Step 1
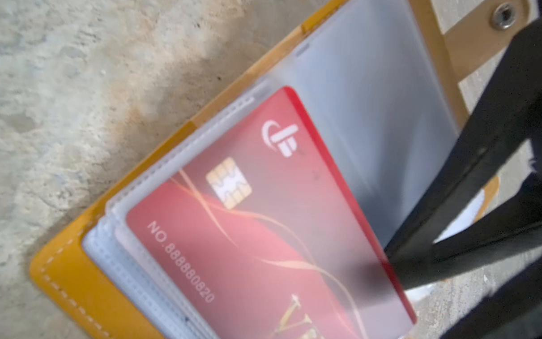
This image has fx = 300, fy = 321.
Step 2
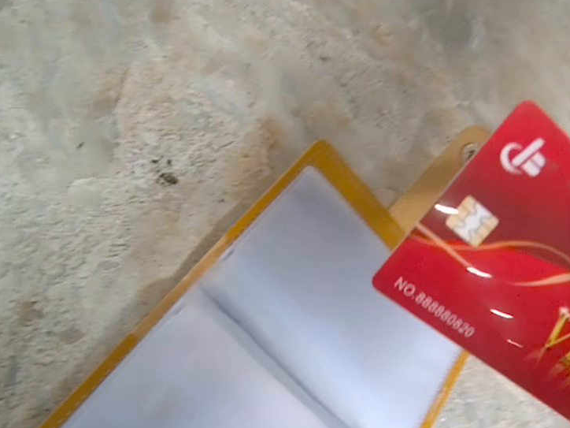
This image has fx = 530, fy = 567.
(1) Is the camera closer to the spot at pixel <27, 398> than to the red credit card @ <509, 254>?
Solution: no
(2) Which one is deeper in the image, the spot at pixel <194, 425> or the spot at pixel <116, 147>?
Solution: Looks like the spot at pixel <116, 147>.
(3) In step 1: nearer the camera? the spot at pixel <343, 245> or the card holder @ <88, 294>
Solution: The card holder @ <88, 294> is closer to the camera.
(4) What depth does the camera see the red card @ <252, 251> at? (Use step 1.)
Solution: 3.2 in, roughly.
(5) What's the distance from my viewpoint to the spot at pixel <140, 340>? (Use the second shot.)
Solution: Approximately 7.1 in.
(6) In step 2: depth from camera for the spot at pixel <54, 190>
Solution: Its depth is about 7.4 in.
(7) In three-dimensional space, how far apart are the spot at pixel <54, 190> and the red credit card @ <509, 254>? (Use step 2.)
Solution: Approximately 5.7 in.
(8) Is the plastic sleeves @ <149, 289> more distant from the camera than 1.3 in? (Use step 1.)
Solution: yes
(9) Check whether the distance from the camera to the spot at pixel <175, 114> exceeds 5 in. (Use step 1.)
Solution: no
